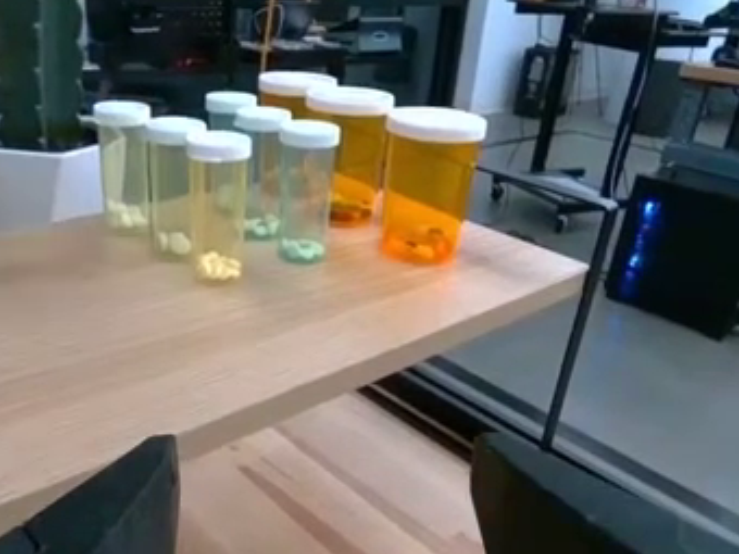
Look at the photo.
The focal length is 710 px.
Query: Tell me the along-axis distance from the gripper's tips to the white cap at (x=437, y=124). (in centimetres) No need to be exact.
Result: 23 centimetres
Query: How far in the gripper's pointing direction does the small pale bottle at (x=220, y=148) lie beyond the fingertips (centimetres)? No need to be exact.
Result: 19 centimetres
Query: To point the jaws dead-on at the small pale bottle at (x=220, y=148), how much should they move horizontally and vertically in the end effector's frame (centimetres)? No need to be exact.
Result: 3 centimetres left, 3 centimetres up
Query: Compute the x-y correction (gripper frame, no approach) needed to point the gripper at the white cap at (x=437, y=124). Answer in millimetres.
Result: 63 millimetres right, 37 millimetres up
